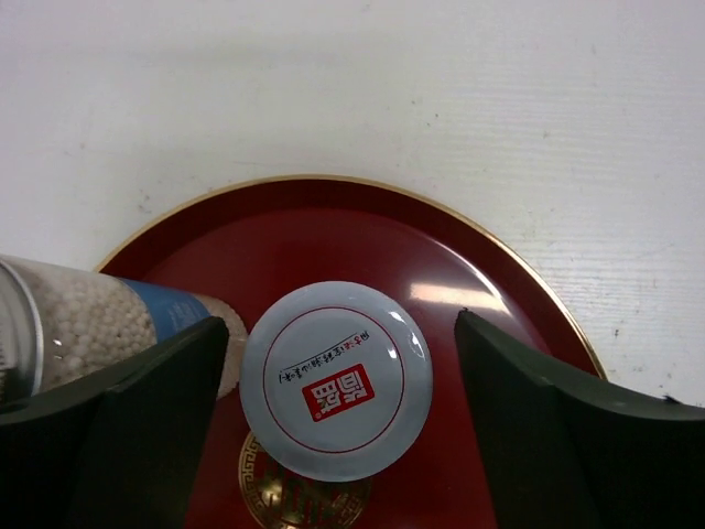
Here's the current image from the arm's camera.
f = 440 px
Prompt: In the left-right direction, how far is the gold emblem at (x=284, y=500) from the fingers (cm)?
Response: left: 3.1

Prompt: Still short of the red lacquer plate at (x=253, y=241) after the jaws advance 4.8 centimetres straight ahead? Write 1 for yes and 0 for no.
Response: 1

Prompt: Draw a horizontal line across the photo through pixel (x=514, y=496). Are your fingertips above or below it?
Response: above

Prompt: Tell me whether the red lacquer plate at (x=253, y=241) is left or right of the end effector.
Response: left

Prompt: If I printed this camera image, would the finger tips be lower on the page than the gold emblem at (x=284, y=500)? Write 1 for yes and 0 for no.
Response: 0

